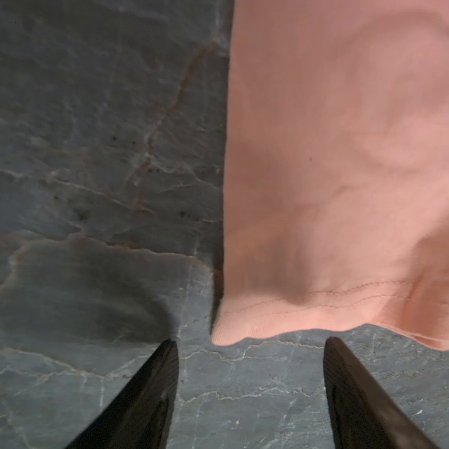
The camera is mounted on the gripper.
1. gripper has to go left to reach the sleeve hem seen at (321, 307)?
No.
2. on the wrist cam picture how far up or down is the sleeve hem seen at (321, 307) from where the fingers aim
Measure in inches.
Up by 0.1 inches.
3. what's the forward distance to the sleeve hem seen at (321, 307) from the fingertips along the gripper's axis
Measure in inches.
0.8 inches.
